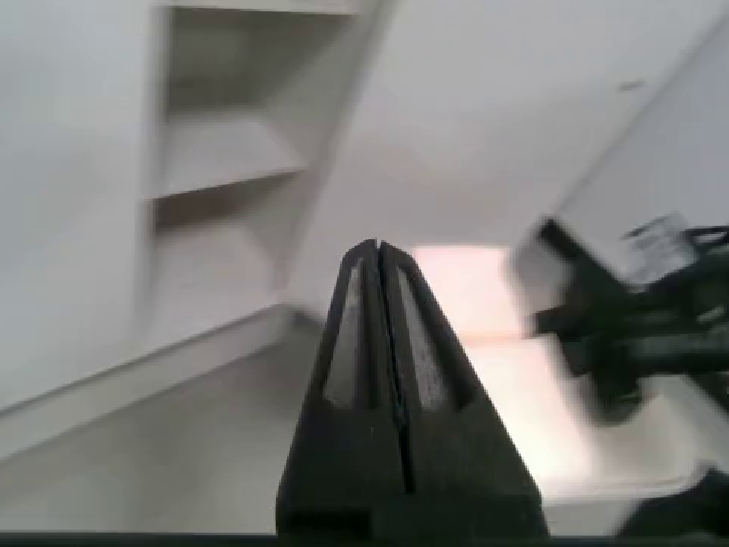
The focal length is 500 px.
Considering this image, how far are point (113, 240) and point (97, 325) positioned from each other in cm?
9.4

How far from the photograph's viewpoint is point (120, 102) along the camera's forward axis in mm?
321

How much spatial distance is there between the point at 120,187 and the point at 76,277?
84 millimetres

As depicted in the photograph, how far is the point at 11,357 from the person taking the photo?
0.381m

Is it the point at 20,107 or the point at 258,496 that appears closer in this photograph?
the point at 20,107

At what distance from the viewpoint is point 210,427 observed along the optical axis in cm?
75.2

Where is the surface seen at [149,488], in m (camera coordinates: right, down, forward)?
(-0.297, 0.296, 0.662)

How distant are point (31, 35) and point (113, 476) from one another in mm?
582

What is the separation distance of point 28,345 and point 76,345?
1.72 inches

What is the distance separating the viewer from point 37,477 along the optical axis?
0.515 m

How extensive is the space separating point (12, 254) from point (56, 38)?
0.149m

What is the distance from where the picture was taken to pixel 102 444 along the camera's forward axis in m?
0.622

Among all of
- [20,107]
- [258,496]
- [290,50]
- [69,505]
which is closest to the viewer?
[20,107]

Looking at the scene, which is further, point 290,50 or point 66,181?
point 290,50

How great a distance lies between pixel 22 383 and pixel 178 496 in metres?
0.345

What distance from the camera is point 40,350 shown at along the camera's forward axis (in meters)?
0.399

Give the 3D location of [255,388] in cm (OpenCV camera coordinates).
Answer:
(-18.3, 19.1, 81.6)

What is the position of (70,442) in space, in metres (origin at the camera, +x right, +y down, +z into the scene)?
(-0.335, 0.193, 0.541)

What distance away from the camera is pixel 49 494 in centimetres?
60.2

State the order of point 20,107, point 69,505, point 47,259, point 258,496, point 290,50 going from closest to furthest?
point 20,107 < point 47,259 < point 290,50 < point 69,505 < point 258,496

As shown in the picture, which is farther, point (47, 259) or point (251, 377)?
point (251, 377)

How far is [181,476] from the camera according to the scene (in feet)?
2.258

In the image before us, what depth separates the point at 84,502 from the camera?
62.3cm
